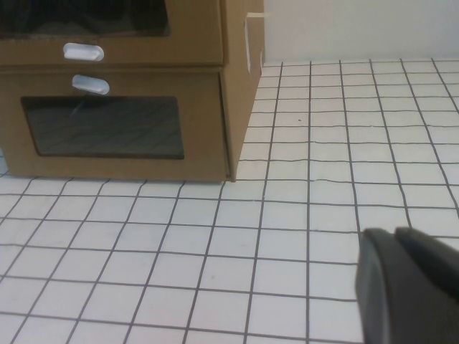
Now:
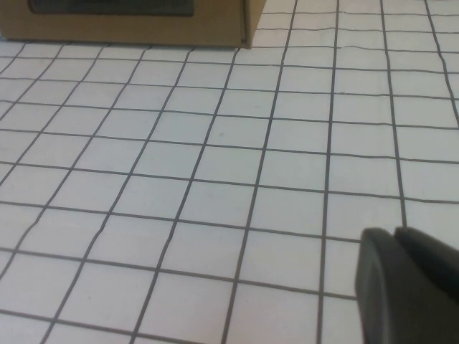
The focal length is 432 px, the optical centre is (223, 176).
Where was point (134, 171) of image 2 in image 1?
[135, 321]
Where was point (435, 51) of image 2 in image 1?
[396, 183]
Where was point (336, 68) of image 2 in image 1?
[309, 203]
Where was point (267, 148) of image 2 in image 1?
[253, 292]
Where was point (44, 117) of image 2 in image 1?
[52, 262]
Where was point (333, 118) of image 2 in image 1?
[309, 258]
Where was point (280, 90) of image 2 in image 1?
[262, 227]
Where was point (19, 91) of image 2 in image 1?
[27, 233]
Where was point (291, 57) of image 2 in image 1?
[271, 192]
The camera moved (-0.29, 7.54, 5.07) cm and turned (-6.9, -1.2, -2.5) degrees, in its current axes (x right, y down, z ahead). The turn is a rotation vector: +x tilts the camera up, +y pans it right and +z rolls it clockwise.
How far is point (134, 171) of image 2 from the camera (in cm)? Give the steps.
In image 1: (135, 321)
Lens distortion: small
Without the rotation = (135, 321) rotated by (6.9, 1.2, 2.5) degrees = (142, 261)
Parallax in y = 261 − 171 = 90 px
Pixels from centre = 261 − 176 = 85 px
Depth = (focal length × move down − pixels from centre × move ahead) / parallax = (432 × 7.54 − 85 × 5.07) / 90 = (3257.28 − 430.95) / 90 = 2826.33 / 90 = 31.4 cm
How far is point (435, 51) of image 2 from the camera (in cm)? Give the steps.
In image 1: (396, 183)
Lens distortion: small
Without the rotation = (396, 183) rotated by (6.9, 1.2, 2.5) degrees = (408, 139)
Parallax in y = 139 − 51 = 88 px
Pixels from centre = 139 − 176 = -37 px
Depth = (focal length × move down − pixels from centre × move ahead) / parallax = (432 × 7.54 − (-37) × 5.07) / 88 = (3257.28 − (-187.59)) / 88 = 3444.87 / 88 = 39.1 cm
